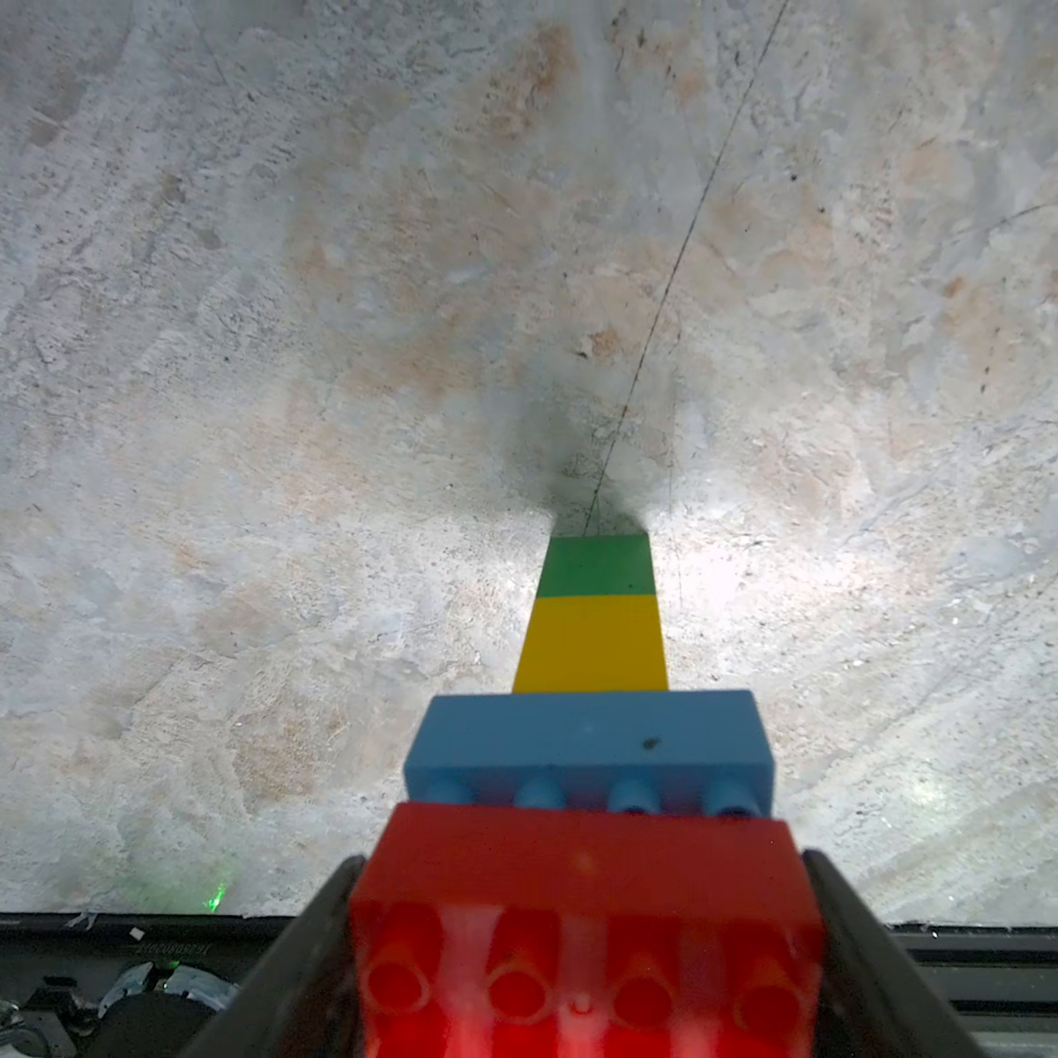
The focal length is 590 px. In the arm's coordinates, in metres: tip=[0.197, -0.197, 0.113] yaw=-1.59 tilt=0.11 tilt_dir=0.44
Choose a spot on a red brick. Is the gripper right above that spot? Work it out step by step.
Red brick: pixel (577, 971)
Spot straight below the gripper: (584, 877)
Error right in the picture ~ 0.000 m
Error up in the picture ~ 0.005 m, after correcting for the viewing angle (in raw pixels, the point is below the landing spot)
Picture right, in the arm's axes = (cos(yaw), sin(yaw)) = (cos(-1.59), sin(-1.59)) = (-0.019, -1.000)
Picture up, in the arm's axes = (-sin(yaw), cos(yaw)) = (1.000, -0.019)
Move = error right * picture right + error up * picture up = 0.000 * (-0.019, -1.000) + 0.005 * (1.000, -0.019) = (0.005, 0.000) m
Goal = tip + move = (0.197, -0.197) + (0.005, 0.000) = (0.202, -0.197) m
Distance to move = sqrt(0.005**2 + 0.000**2) = 0.005 m
Lined up (within 0.02 m)? 0.005 < 0.02, so yes
